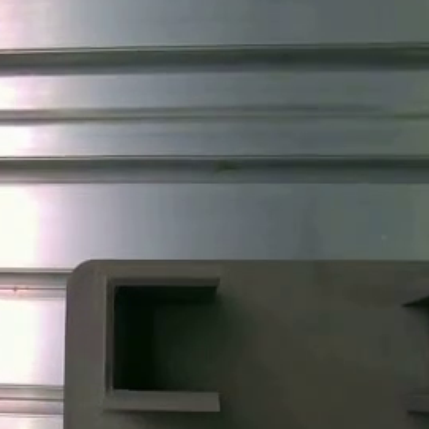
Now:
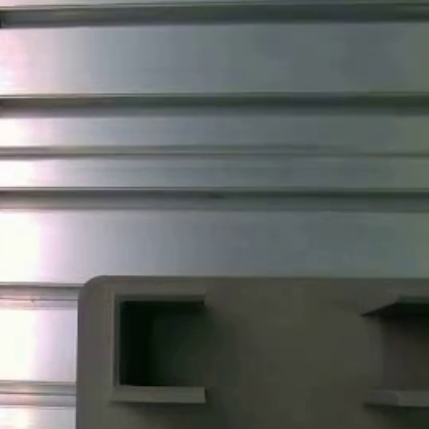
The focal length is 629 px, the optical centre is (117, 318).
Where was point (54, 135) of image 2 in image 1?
[39, 96]
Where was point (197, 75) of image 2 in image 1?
[206, 24]
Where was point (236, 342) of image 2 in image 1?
[254, 338]
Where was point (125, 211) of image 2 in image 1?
[122, 184]
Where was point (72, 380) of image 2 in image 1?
[59, 384]
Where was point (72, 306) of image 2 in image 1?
[59, 296]
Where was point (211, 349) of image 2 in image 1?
[224, 345]
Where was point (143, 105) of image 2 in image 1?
[143, 60]
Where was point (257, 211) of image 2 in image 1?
[277, 183]
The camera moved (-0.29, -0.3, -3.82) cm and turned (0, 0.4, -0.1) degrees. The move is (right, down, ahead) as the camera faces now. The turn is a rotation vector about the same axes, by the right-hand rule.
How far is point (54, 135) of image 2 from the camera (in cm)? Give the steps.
In image 1: (39, 96)
Lens distortion: small
Corrected for the turn = (39, 96) rotated by (0, -0.4, 0.1) degrees = (35, 96)
Parallax in y = 96 - 135 = -39 px
Pixels from centre = 96 - 318 = -222 px
Depth = (focal length × move down - pixels from centre × move ahead) / parallax = (629 × (-0.3) - (-222) × (-3.82)) / (-39) = (-188.7 - 848.04) / (-39) = -1036.74 / (-39) = 26.6 cm
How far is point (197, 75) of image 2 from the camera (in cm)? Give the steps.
In image 1: (206, 24)
Lens distortion: small
Corrected for the turn = (206, 24) rotated by (0, -0.4, 0.1) degrees = (202, 24)
Parallax in y = 24 - 75 = -51 px
Pixels from centre = 24 - 318 = -294 px
Depth = (focal length × move down - pixels from centre × move ahead) / parallax = (629 × (-0.3) - (-294) × (-3.82)) / (-51) = (-188.7 - 1123.08) / (-51) = -1311.78 / (-51) = 25.7 cm
